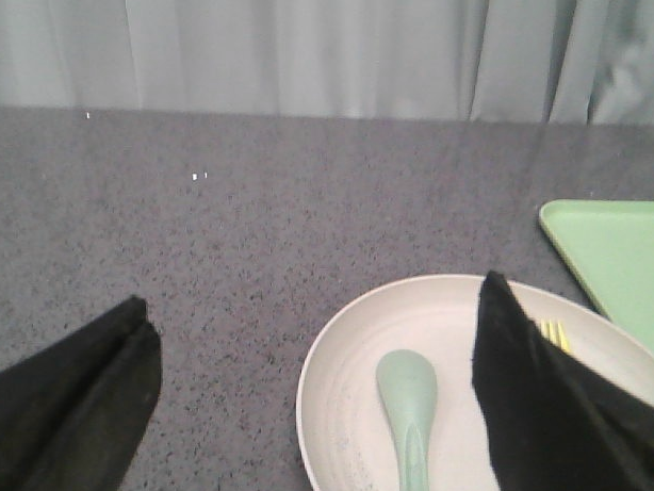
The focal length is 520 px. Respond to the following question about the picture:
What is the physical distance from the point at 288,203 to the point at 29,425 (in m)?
0.446

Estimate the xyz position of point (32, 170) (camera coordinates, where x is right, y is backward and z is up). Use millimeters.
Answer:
(-306, -545, 78)

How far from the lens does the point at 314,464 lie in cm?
27.0

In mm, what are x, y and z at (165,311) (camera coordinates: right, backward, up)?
(-117, -383, -48)

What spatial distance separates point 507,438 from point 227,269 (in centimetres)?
34.7

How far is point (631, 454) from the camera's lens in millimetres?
69

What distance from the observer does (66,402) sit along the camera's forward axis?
76 millimetres

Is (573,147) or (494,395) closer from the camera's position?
(494,395)

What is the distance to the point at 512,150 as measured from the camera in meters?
0.630

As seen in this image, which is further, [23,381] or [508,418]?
[508,418]

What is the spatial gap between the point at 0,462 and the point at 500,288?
0.278 ft

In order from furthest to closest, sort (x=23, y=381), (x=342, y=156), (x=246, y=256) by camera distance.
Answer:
(x=342, y=156)
(x=246, y=256)
(x=23, y=381)

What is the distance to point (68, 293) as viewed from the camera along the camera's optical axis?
1.293ft

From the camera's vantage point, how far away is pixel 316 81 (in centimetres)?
67.9

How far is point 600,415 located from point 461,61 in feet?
2.167

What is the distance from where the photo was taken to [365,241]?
464mm

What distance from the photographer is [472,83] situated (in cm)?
68.3

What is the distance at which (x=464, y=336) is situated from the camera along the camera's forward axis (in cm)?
36.9

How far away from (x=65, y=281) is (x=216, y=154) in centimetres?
23.9

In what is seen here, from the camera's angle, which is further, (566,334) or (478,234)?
(478,234)

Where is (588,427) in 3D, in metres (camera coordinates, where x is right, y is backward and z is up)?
(0.036, -0.074, -0.025)

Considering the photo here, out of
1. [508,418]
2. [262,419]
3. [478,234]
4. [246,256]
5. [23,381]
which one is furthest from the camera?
[478,234]

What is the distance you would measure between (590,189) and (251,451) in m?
0.449
